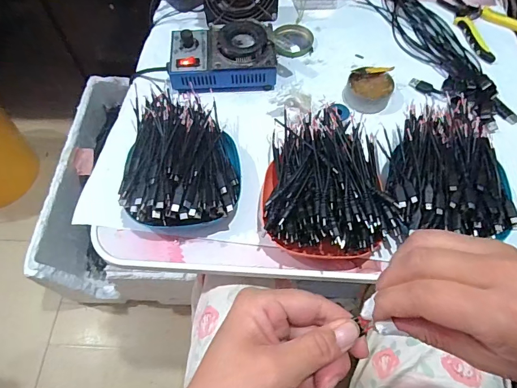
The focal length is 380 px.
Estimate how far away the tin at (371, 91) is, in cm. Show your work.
Opposite edges: (342, 91), (393, 90)
Actual size ~ 7.3 cm
Size in the image = sqrt((393 - 342)**2 + (91 - 90)**2) = 51 px
Distance from the camera = focal length * actual size / size in the image = 380 * 7.3 / 51 = 54.4 cm
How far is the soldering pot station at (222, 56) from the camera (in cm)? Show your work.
Opposite edges: (167, 63), (277, 60)
Actual size ~ 15.8 cm
Size in the image = sqrt((277 - 167)**2 + (63 - 60)**2) = 110 px
Distance from the camera = focal length * actual size / size in the image = 380 * 15.8 / 110 = 54.6 cm
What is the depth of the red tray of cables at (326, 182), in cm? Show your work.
Opposite edges: (331, 107), (331, 258)
Actual size ~ 17.5 cm
Size in the image = 258 - 107 = 151 px
Distance from the camera = focal length * actual size / size in the image = 380 * 17.5 / 151 = 44.0 cm
